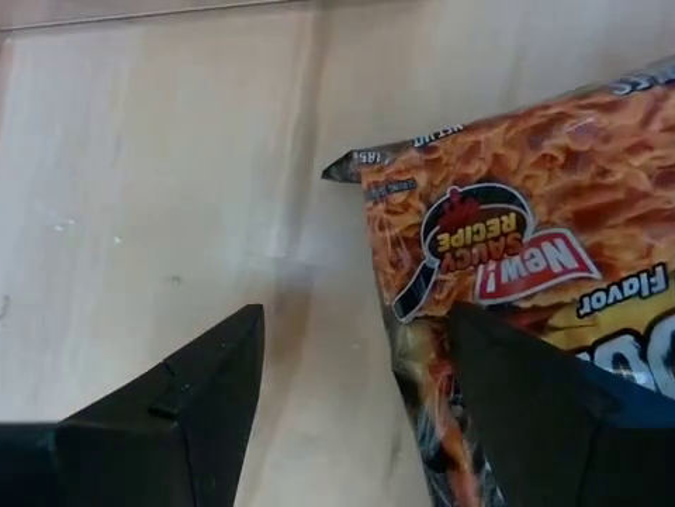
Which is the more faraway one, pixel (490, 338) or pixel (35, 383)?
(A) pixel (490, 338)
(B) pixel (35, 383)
(B) pixel (35, 383)
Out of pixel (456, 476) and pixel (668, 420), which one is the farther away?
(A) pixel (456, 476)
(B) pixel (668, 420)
(A) pixel (456, 476)
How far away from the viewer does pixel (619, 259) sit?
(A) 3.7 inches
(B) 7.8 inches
(A) 3.7 inches
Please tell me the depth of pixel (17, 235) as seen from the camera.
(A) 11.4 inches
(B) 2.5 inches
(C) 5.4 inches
(C) 5.4 inches
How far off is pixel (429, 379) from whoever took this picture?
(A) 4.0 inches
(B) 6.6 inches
(A) 4.0 inches
